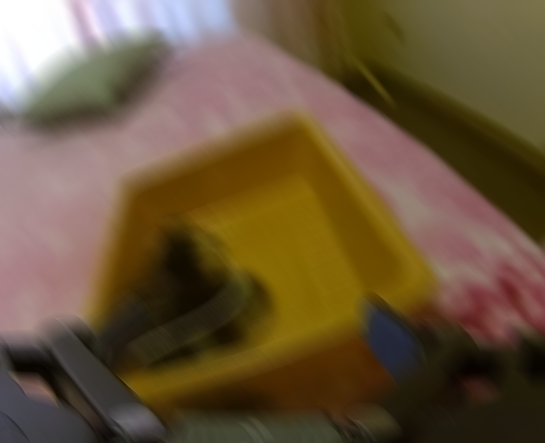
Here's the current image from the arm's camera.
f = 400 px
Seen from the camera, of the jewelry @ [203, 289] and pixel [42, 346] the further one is the jewelry @ [203, 289].
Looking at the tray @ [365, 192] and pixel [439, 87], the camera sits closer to the tray @ [365, 192].
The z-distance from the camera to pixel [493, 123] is one thousand three hundred eighty-three millimetres.
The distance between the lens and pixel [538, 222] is one thousand seventy millimetres.
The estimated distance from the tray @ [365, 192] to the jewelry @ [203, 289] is one hundred thirty millimetres.
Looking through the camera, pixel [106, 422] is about fifty-six millimetres away.
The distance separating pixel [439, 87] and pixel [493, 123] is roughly three hundred seventy-nine millimetres.
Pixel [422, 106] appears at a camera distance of one thousand seven hundred ninety-eight millimetres.
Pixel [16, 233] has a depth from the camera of five hundred nineteen millimetres.
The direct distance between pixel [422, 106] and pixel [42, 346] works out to one thousand nine hundred seventy-one millimetres.
